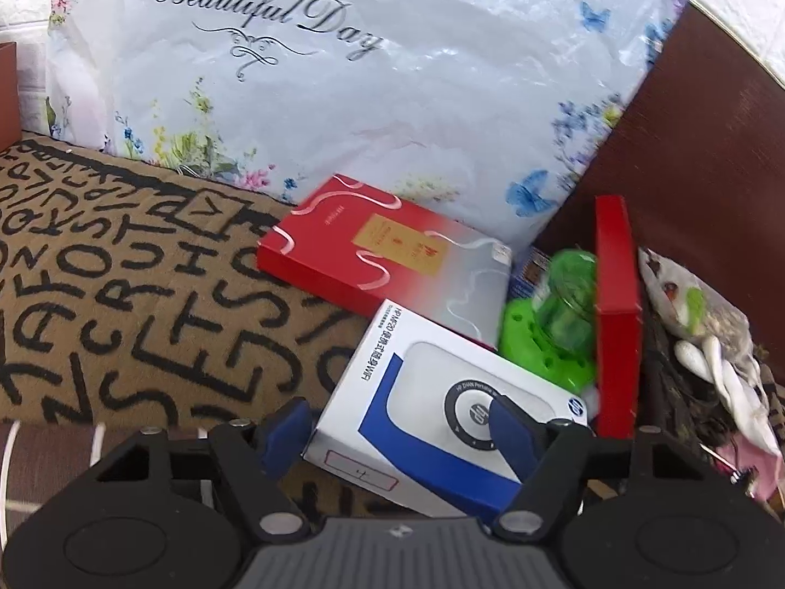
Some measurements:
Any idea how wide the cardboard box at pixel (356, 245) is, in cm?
13.3 cm.
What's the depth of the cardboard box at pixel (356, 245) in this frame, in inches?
8.9 in.
